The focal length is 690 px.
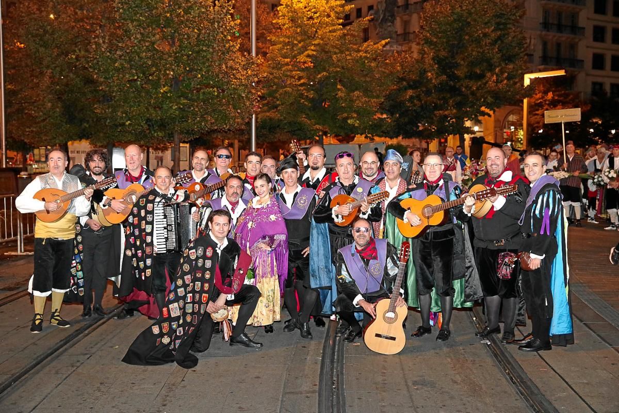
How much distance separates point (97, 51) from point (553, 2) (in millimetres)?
45752

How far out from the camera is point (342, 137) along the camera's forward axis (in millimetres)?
40062

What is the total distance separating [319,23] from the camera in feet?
106

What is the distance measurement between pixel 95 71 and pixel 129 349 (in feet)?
53.4

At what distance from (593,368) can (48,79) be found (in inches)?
1187

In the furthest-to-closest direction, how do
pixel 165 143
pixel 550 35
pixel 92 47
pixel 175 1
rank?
pixel 550 35 → pixel 165 143 → pixel 92 47 → pixel 175 1

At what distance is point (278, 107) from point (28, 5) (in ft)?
42.8

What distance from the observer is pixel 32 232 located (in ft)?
58.9

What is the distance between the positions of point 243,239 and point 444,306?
7.99 ft

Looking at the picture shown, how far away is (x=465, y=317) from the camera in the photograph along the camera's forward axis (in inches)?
356

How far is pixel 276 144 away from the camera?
46.8 metres

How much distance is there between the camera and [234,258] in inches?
285

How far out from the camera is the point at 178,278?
699 centimetres

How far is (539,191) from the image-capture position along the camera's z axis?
7.04 metres

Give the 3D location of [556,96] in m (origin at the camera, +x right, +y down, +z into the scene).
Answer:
(18.03, -8.03, 50.41)

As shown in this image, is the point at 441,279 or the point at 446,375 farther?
the point at 441,279

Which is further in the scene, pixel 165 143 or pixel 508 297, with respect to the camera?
pixel 165 143

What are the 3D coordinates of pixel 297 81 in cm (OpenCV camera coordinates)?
(-56, -576, 3197)

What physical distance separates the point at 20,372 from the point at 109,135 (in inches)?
992

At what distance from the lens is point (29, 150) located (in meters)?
47.2

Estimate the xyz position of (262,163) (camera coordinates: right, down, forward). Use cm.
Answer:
(-66, -60, 983)

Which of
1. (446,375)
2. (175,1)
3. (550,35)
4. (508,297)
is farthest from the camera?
(550,35)
